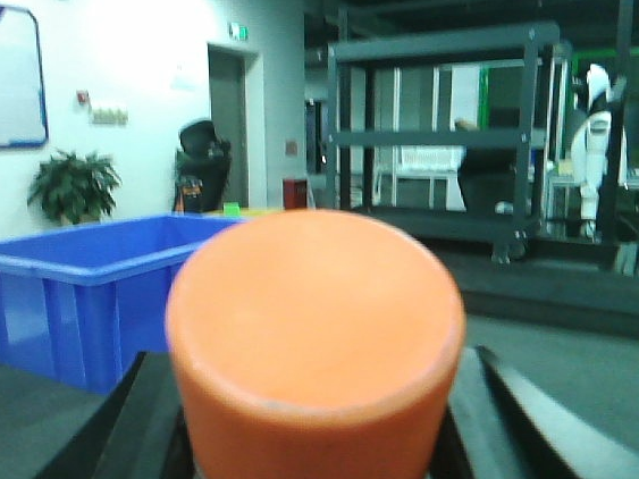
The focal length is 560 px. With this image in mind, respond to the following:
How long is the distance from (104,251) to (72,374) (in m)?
0.364

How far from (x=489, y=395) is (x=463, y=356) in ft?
0.036

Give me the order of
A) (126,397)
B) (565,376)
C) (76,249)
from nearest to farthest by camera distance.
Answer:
(126,397), (565,376), (76,249)

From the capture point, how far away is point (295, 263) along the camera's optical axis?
92 millimetres

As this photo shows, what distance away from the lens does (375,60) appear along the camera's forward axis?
1802mm

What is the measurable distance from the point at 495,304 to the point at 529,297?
63mm

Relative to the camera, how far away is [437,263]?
9.3cm

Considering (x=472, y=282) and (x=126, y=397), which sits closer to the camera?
(x=126, y=397)

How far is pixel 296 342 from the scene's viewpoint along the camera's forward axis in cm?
8.0

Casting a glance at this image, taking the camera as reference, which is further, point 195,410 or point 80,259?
point 80,259

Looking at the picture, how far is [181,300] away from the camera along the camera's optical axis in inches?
3.37

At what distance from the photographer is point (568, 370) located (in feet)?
2.715

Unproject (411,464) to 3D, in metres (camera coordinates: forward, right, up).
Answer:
(0.084, 0.014, -0.033)

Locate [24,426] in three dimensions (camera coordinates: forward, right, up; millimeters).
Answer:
(665, -353, -224)

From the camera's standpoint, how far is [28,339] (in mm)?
784

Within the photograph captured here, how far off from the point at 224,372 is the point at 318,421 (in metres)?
0.014

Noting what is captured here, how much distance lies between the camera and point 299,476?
77mm

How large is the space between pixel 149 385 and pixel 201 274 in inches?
0.98

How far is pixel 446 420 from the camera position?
91 millimetres

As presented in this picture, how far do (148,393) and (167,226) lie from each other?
3.802ft

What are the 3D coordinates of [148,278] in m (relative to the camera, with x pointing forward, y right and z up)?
(0.777, -0.241, -0.055)

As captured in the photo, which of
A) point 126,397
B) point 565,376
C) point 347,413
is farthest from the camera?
point 565,376

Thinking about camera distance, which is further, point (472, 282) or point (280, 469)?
point (472, 282)
